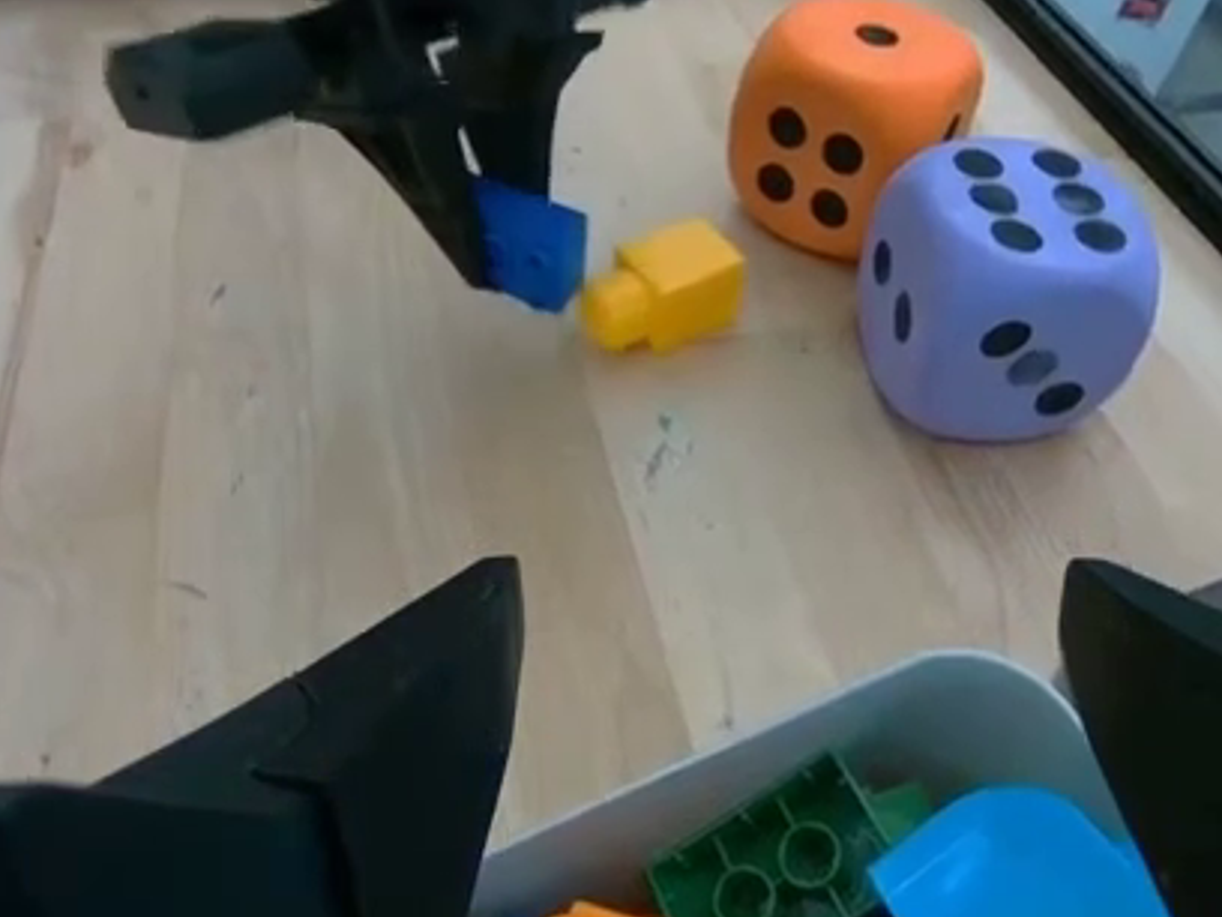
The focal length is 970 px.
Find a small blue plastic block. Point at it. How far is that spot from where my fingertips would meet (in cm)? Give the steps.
Where the fingertips would meet: at (799, 600), depth ≈ 10.9 cm
Small blue plastic block: at (537, 232), depth ≈ 32.4 cm
Ahead = object depth - fingertip depth = 32.4 - 10.9 = 21.5 cm
Right of the fingertips ≈ -6.6 cm
Down from the fingertips ≈ -8.6 cm
Distance = √(ahead² + right² + down²) = √(21.5² + (-6.6)² + (-8.6)²) = 24.1 cm
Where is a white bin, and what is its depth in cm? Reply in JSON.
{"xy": [956, 723], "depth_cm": 21.2}
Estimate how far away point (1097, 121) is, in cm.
49.8
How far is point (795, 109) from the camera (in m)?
0.368
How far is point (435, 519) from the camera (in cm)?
30.1
